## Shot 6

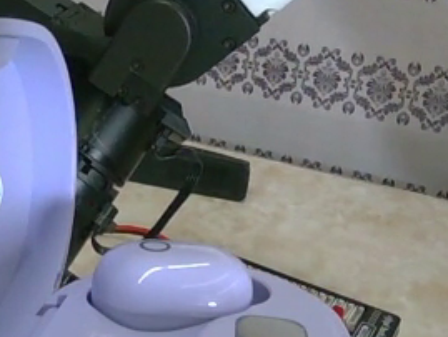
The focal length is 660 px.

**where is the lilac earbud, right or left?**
Left.

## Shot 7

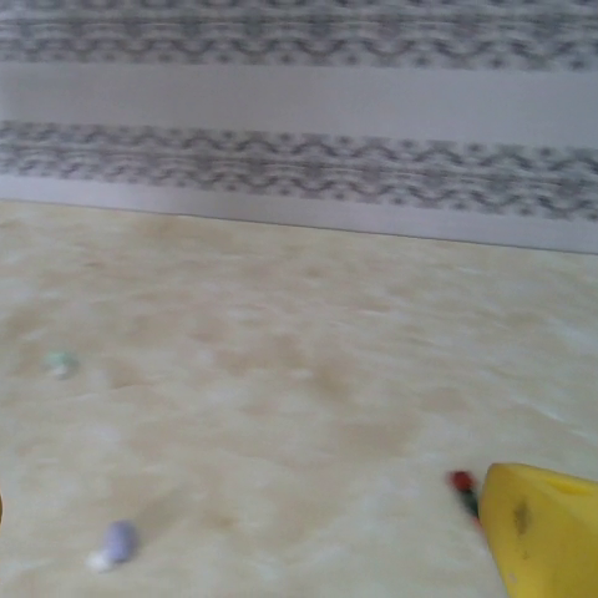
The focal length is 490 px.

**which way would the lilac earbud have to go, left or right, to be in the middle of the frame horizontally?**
Right.

